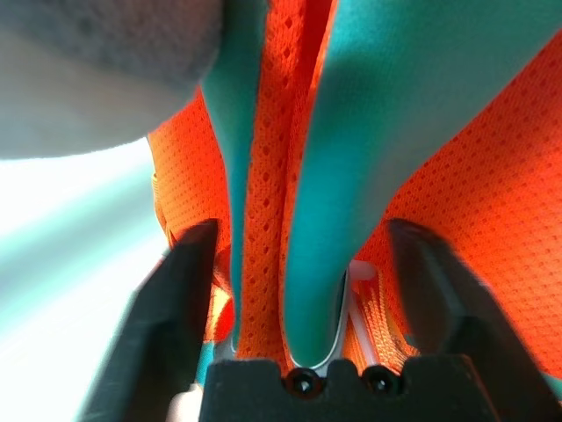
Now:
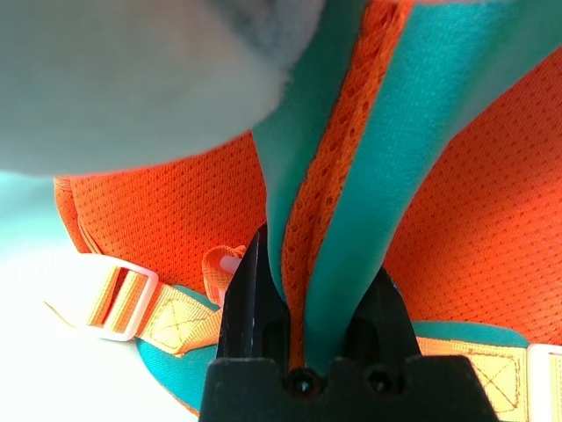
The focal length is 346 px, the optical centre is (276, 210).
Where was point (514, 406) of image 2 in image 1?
out of view
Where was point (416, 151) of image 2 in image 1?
moved
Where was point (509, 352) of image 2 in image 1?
out of view
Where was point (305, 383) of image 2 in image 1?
on the gripper
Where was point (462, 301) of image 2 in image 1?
out of view
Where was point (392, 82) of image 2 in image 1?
moved
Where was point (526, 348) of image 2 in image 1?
out of view
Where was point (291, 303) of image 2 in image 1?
moved
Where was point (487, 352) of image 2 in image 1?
out of view
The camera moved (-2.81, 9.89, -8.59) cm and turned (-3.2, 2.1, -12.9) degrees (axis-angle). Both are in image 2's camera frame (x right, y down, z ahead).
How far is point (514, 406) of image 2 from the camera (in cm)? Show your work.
Match in image 1: out of view, so can't triangulate
Estimated depth ≈ 11.1 cm
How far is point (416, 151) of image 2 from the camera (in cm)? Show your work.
Match in image 1: it moved, so can't triangulate
Estimated depth ≈ 6.1 cm
